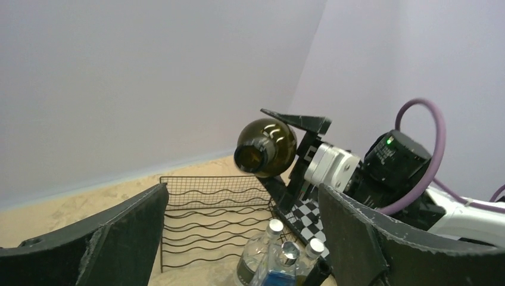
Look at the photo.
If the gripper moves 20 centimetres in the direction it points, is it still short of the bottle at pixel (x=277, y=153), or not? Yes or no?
no

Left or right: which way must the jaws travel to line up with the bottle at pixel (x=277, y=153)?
right

